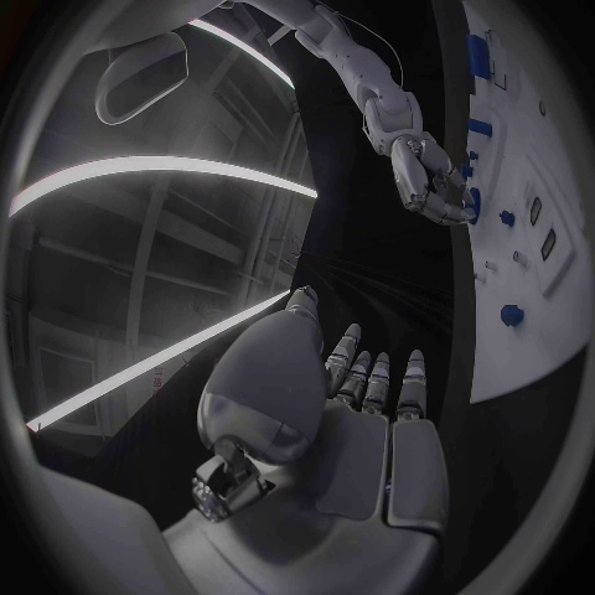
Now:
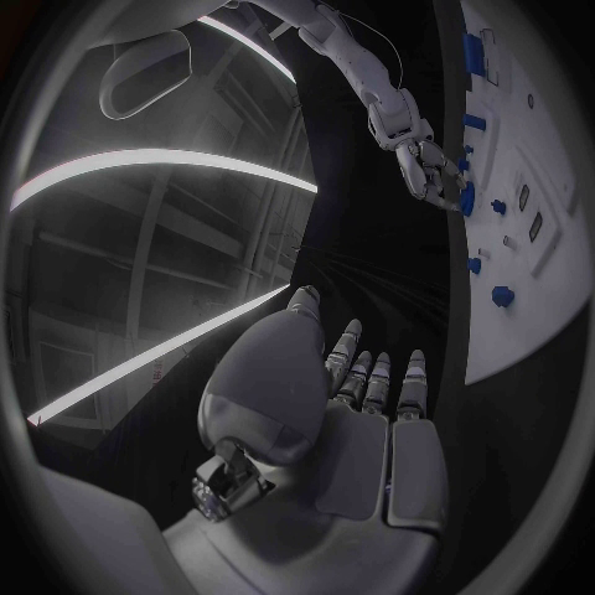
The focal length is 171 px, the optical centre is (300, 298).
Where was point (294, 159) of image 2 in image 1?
[293, 164]
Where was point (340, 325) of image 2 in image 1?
[340, 328]
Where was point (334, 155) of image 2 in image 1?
[333, 160]
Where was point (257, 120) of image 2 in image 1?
[256, 126]
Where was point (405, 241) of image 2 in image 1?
[406, 245]
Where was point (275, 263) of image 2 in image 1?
[276, 269]
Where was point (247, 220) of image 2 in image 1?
[247, 226]
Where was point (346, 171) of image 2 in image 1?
[346, 176]
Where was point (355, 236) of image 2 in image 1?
[355, 241]
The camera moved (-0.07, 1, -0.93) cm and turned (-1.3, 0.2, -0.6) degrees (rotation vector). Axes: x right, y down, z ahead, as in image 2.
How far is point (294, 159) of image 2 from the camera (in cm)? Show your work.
In image 1: (293, 164)
Lens distortion: too large to triangulate
Depth ≈ 293.2 cm
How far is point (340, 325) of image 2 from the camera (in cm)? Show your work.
In image 1: (340, 328)
Lens distortion: too large to triangulate
Depth ≈ 95.7 cm
